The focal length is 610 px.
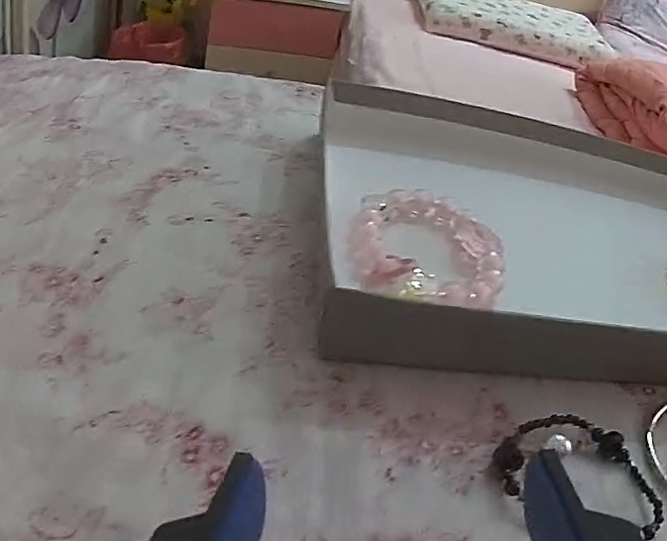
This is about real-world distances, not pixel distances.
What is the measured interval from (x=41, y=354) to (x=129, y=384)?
38 millimetres

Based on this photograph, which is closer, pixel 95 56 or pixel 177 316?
pixel 177 316

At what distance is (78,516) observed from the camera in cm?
16.0

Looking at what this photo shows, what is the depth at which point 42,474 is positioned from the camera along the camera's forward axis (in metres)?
0.169

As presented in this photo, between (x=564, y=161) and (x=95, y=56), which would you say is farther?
(x=95, y=56)

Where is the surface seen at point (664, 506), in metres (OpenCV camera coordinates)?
(0.125, 0.089, 0.195)

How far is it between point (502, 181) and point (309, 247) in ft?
0.509

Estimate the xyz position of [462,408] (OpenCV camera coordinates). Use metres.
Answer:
(0.048, 0.052, 0.222)

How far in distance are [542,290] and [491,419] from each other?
0.095 metres

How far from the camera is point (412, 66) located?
1474mm

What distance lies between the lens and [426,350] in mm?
227

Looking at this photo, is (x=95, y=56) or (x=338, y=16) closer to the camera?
(x=338, y=16)

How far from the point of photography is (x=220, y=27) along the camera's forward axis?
74.13 inches

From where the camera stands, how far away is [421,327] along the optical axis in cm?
21.9

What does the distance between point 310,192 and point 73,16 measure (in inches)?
71.04

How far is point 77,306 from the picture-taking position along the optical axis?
23.0cm

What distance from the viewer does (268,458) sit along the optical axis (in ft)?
0.626
